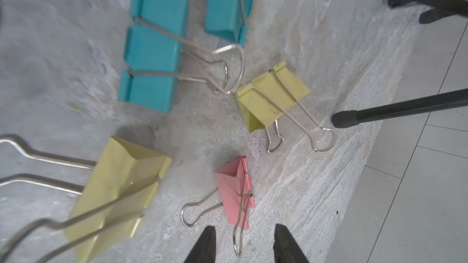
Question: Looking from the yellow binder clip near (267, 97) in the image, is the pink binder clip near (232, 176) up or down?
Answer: down

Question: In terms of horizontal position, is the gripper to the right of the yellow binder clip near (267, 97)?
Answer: No.

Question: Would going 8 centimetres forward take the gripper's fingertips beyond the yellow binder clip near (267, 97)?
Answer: Yes.

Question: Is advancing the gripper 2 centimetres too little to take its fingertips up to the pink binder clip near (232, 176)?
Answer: Yes.

